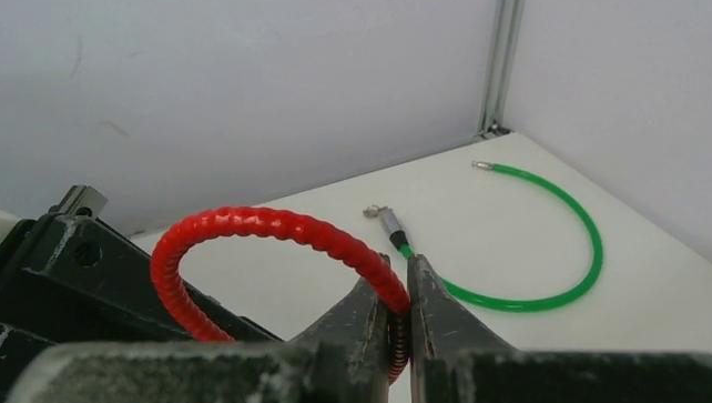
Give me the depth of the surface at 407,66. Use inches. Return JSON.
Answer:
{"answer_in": 29.7}
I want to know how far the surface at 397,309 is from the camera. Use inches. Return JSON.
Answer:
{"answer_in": 3.8}
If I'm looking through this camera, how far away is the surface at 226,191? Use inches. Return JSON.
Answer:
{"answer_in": 29.0}
